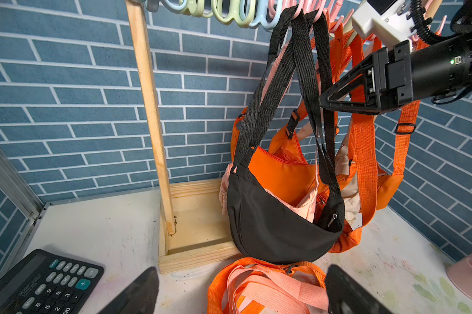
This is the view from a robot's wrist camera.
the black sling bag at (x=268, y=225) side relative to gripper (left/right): right
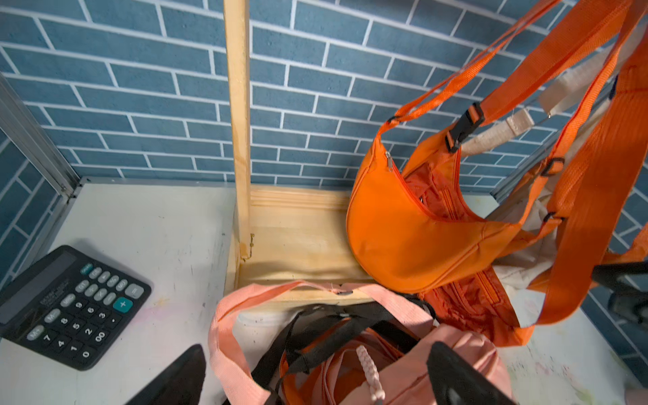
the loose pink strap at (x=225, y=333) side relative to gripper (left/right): left
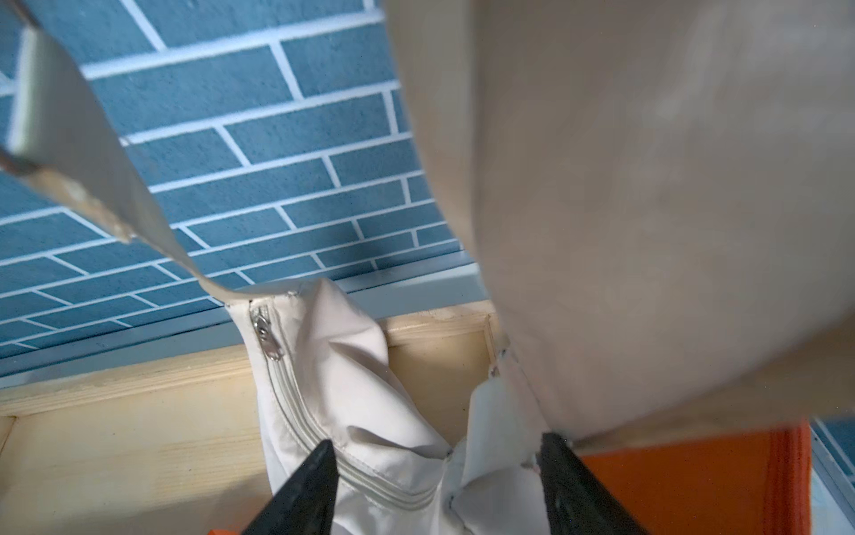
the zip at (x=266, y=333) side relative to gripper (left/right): left
